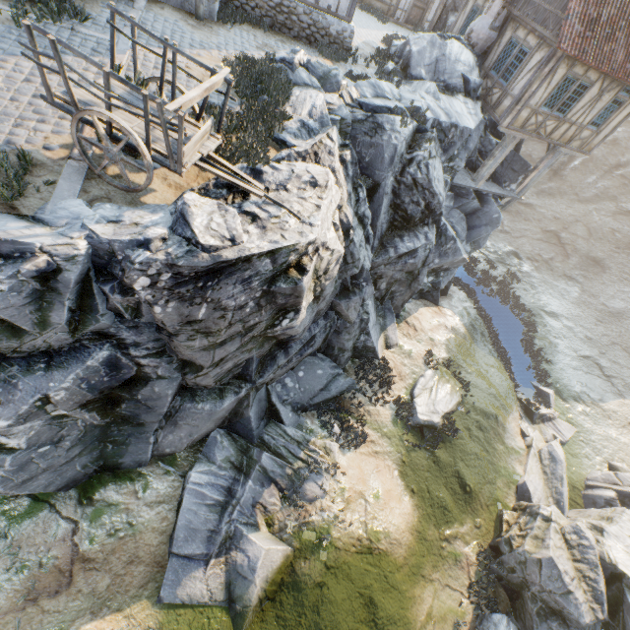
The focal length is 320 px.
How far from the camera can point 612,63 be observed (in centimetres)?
1272

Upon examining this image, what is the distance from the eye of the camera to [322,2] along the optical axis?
1158cm

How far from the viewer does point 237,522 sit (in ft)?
28.7

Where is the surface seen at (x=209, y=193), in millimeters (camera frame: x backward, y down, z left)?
(-5438, -2099, 1827)

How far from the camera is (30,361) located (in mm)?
5027

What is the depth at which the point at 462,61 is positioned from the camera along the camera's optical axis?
560 inches

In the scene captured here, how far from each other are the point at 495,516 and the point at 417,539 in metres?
4.45

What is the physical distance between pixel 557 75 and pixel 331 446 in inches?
684

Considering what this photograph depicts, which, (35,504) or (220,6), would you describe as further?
(220,6)

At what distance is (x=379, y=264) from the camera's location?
468 inches

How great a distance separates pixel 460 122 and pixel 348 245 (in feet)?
28.6

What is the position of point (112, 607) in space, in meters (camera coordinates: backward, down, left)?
(-7.17, 6.66, 4.60)

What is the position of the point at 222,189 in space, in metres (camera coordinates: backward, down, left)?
(-5.52, -2.20, 1.61)

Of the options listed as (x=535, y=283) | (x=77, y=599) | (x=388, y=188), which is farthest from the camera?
(x=535, y=283)

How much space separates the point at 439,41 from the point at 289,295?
48.5 feet

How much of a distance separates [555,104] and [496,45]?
405 cm

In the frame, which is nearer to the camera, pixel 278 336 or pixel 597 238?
pixel 278 336

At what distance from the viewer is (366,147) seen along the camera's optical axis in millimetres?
9945

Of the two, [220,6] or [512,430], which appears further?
[512,430]

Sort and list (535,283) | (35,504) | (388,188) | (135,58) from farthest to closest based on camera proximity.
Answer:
(535,283)
(388,188)
(35,504)
(135,58)

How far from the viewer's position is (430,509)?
1198 cm

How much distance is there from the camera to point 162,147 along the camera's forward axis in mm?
4914

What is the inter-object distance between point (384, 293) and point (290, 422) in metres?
6.71
